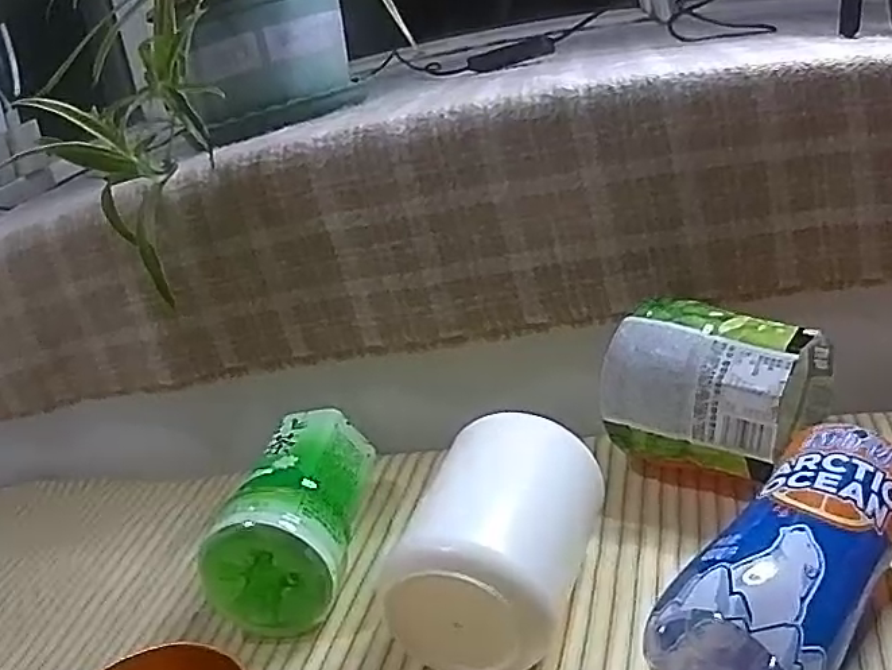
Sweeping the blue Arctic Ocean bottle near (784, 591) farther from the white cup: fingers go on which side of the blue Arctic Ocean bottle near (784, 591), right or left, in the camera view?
left

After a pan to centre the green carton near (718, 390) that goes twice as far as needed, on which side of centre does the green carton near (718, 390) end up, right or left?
left

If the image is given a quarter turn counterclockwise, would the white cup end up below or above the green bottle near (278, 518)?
above

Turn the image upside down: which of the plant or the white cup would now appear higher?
the white cup

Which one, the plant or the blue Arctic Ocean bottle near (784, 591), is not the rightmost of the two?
the plant

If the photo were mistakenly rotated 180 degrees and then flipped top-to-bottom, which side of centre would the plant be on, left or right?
right

